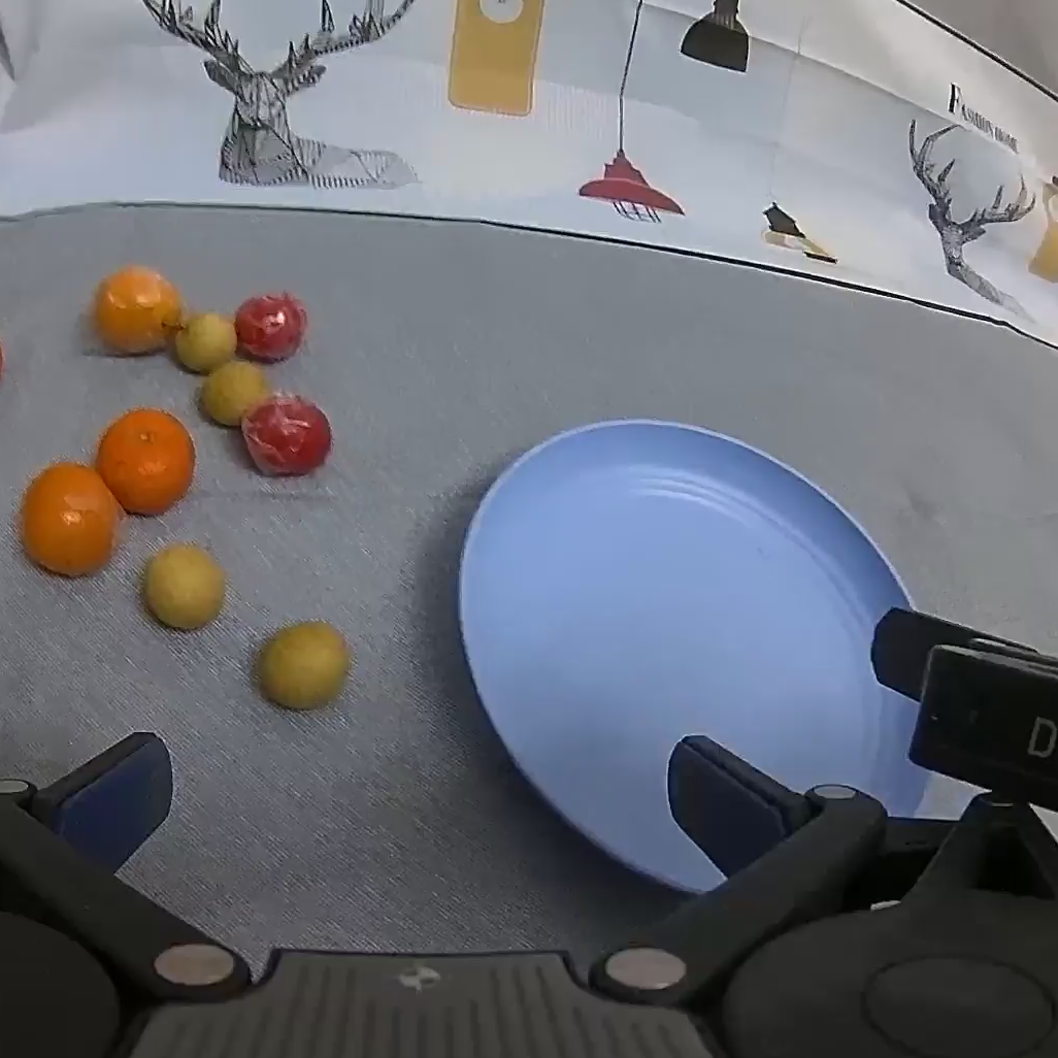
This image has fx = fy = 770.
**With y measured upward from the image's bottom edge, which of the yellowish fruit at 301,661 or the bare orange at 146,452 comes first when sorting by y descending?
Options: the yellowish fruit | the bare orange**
the bare orange

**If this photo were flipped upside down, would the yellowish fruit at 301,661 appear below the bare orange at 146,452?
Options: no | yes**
no

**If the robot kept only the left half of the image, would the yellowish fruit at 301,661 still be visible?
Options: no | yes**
yes

